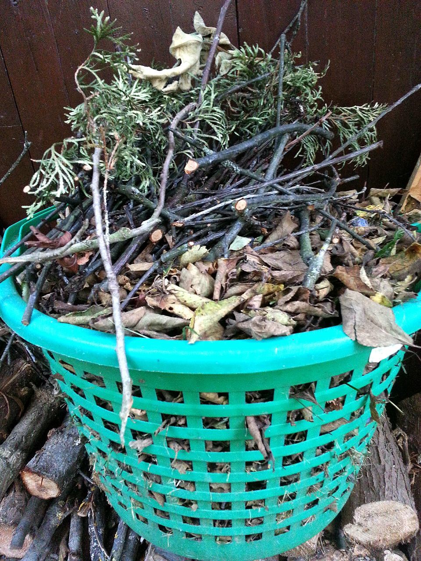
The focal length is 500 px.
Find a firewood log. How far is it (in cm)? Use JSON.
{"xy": [380, 475], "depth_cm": 75.8}
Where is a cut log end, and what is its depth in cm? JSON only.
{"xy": [40, 484], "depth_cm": 77.6}
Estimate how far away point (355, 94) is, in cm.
86.8
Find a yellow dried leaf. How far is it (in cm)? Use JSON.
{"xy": [182, 71], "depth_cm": 62.3}
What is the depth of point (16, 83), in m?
0.89
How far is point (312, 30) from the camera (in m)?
0.83
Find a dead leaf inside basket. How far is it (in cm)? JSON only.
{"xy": [370, 321], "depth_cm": 47.0}
